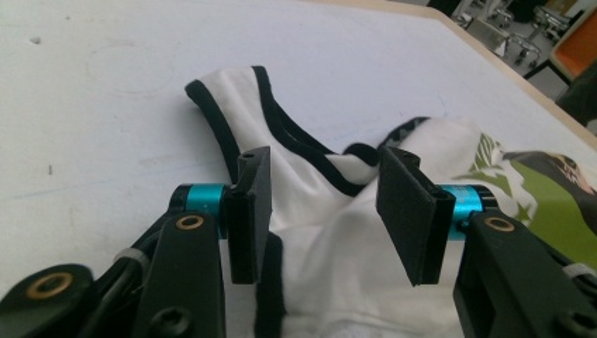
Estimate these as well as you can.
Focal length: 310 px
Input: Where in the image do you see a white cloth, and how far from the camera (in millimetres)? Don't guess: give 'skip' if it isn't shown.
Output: (331, 233), 153 millimeters
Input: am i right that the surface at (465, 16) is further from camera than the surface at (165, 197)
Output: yes
